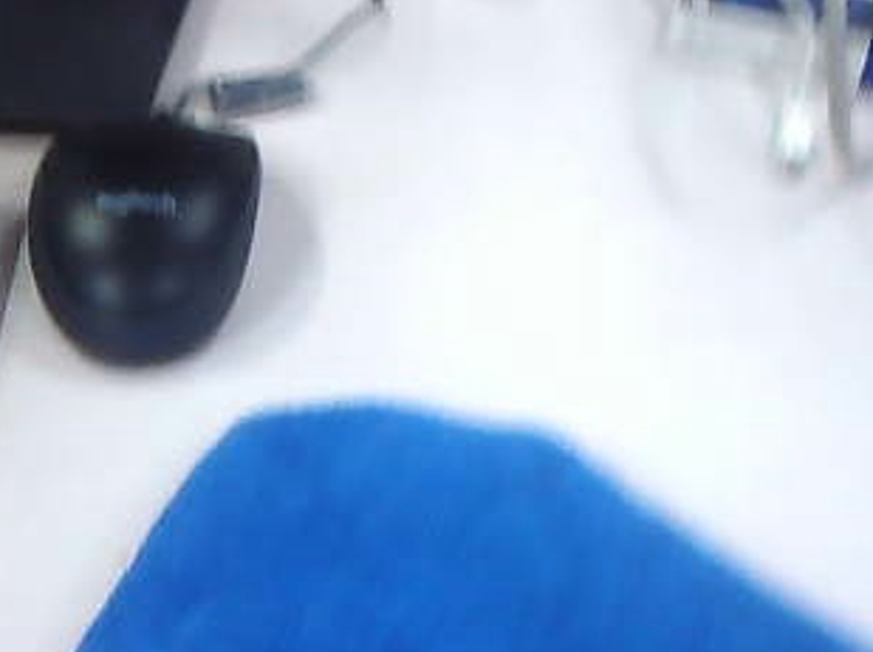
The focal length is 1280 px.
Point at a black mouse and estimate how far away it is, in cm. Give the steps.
Pixel: (142, 230)
Endpoints: (30, 221), (247, 258)
Size in pixels = √((247 - 30)² + (258 - 221)²) = 220 px
True size ≈ 5.7 cm
Distance = focal length × true size / size in pixels = 1280 × 5.7 / 220 = 33.2 cm
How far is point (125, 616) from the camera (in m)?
0.245
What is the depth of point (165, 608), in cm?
24.7
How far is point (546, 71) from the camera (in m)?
0.494
